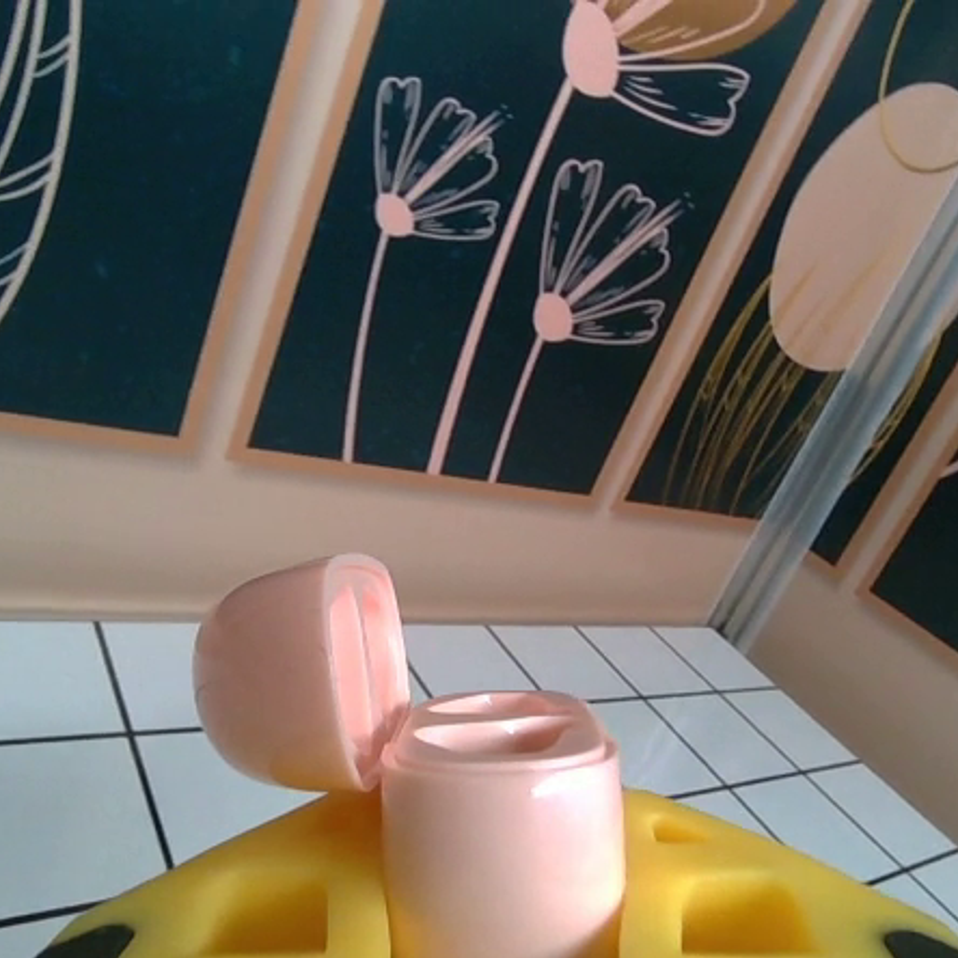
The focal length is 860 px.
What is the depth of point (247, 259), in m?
0.484
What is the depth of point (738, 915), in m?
0.071
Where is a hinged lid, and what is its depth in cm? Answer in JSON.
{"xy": [300, 674], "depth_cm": 7.2}
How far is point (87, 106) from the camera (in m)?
0.407
